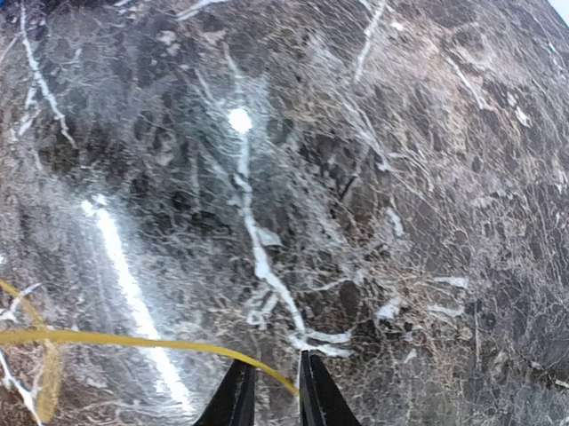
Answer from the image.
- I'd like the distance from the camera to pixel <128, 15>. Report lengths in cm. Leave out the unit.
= 18.7
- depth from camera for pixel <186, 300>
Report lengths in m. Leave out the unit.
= 0.155
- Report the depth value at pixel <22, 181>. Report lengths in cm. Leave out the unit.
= 17.2
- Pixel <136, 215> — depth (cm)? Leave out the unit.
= 16.3
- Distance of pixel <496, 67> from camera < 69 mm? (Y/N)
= N.
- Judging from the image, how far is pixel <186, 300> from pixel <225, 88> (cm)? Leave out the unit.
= 12.4
